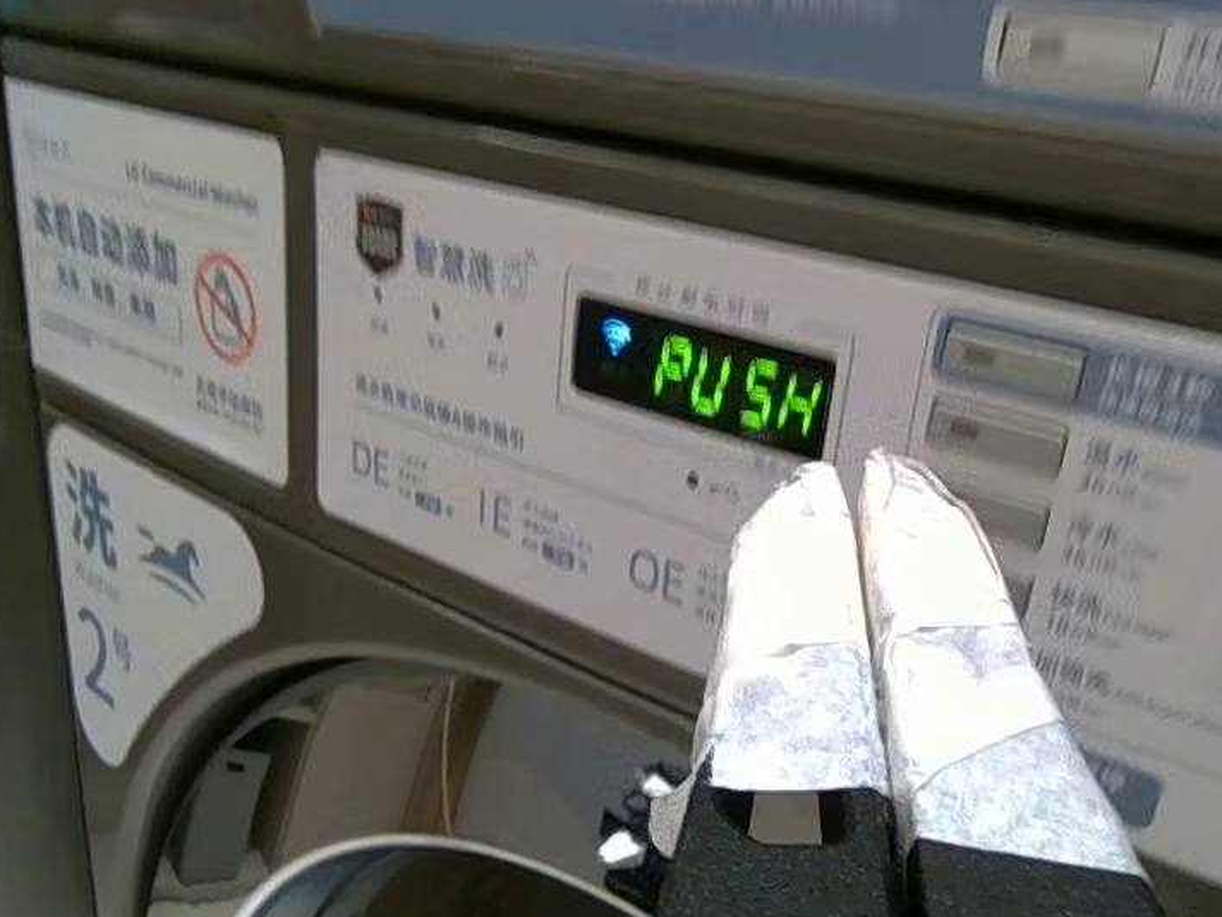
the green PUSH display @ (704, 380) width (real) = 2.3 centimetres
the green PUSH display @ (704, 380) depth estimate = 26.2 centimetres
